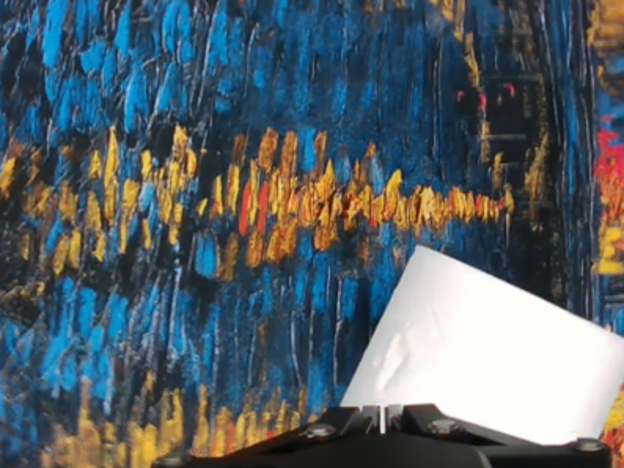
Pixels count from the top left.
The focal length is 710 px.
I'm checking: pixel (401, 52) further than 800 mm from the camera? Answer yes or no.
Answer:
no
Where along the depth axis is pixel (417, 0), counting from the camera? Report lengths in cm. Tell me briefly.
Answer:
Pixel (417, 0) lies at roughly 38.4 cm from the camera.
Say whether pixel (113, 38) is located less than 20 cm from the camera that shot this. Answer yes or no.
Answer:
no
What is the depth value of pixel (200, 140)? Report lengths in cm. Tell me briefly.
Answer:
Pixel (200, 140) has a depth from the camera of 38.1 cm.
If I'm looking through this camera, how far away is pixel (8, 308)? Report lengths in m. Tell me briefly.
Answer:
From the viewpoint of this photo, pixel (8, 308) is 0.383 m away.
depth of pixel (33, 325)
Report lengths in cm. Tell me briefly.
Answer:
Pixel (33, 325) appears at a camera distance of 38.4 cm.
